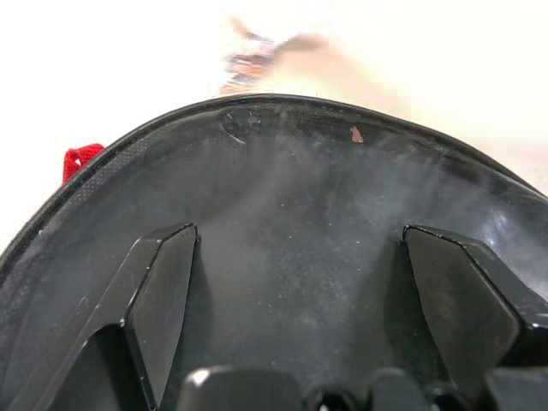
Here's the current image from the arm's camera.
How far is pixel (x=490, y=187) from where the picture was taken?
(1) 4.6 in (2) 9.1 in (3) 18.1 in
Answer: (1)
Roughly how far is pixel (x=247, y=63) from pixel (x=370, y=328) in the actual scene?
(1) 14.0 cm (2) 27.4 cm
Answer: (1)
